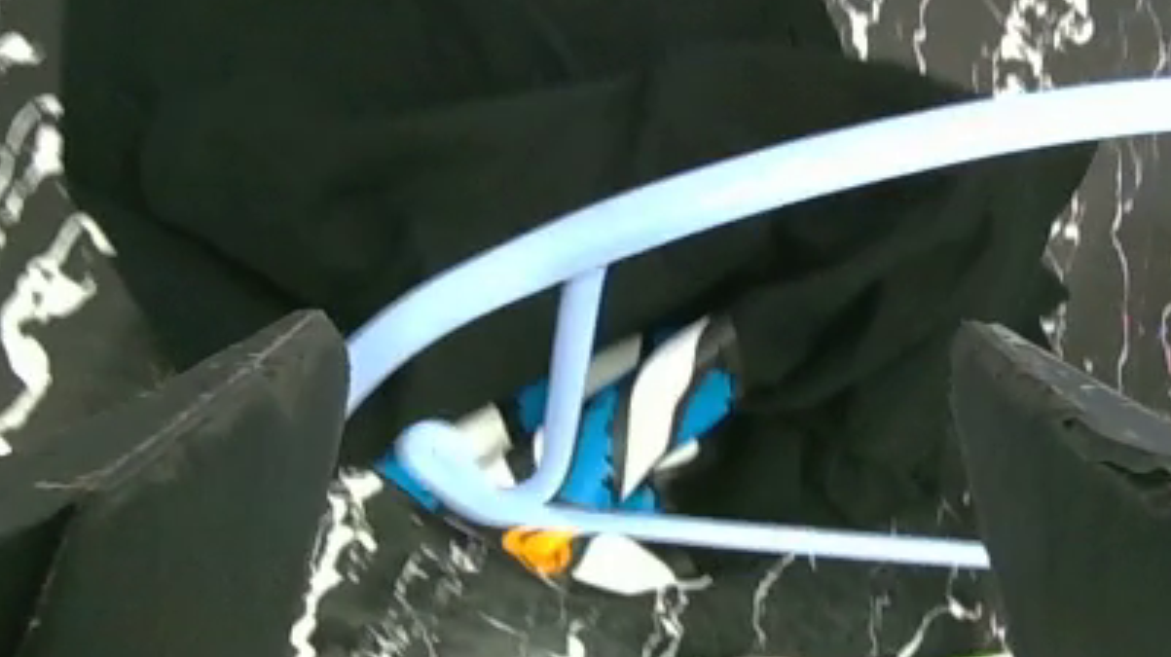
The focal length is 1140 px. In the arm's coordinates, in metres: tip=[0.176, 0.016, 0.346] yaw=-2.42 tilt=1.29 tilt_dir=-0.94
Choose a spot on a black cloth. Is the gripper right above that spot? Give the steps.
Black cloth: pixel (357, 59)
Spot straight below the gripper: (399, 562)
Error right in the picture ≈ -0.040 m
Error up in the picture ≈ 0.215 m
Picture right, in the arm's axes = (cos(yaw), sin(yaw)) = (cos(-2.42), sin(-2.42)) = (-0.751, -0.661)
Picture up, in the arm's axes = (-sin(yaw), cos(yaw)) = (0.661, -0.751)
Move = error right × picture right + error up × picture up = -0.040 × (-0.751, -0.661) + 0.215 × (0.661, -0.751) = (0.172, -0.135) m
Goal = tip + move = (0.176, 0.016) + (0.172, -0.135) = (0.348, -0.119) m
Length of the move = √(0.172² + (-0.135)²) = 0.219 m
Lined up (within 0.02 m)? 0.219 ≥ 0.02, so no
